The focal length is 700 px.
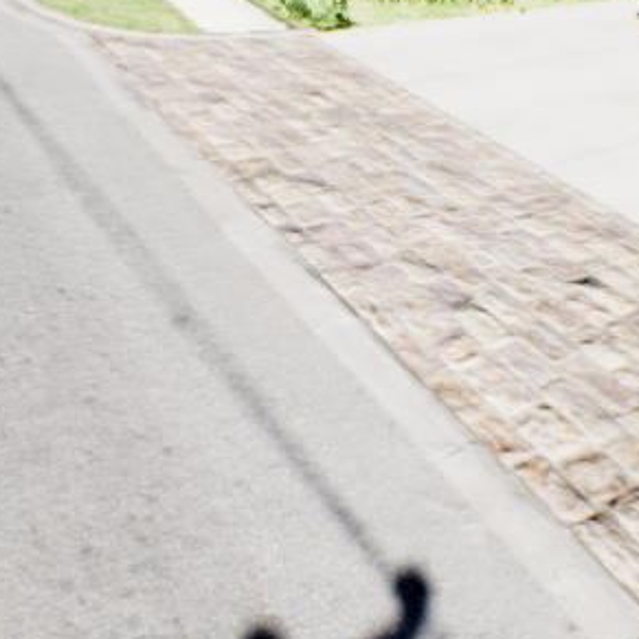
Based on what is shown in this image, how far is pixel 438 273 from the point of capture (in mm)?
5611

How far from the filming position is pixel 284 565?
143 inches

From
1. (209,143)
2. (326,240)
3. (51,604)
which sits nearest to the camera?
(51,604)

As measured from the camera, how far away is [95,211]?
19.7ft

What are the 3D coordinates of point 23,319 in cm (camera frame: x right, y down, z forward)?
(-203, -2, 491)

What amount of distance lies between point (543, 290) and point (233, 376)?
101 inches

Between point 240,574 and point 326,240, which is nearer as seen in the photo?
point 240,574

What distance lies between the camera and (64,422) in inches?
167

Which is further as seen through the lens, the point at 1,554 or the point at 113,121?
the point at 113,121

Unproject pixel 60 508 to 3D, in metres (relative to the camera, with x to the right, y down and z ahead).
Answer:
(-1.35, 0.97, 3.80)

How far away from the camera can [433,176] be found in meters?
6.94

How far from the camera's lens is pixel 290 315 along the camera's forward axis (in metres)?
5.15

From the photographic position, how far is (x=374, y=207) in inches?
249

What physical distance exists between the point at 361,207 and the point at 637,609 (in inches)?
153

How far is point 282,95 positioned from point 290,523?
5795mm

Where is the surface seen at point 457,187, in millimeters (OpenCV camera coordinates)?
(1370, -1317, 6803)

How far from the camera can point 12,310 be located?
497 cm

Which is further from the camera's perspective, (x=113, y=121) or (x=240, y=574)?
(x=113, y=121)

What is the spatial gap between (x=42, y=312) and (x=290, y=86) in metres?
4.75

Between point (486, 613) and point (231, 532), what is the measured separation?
1.33 metres

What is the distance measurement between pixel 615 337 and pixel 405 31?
24.2 ft

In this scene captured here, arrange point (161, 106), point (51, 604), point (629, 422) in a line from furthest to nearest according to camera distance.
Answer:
point (161, 106)
point (629, 422)
point (51, 604)

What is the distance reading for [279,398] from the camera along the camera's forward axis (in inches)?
177
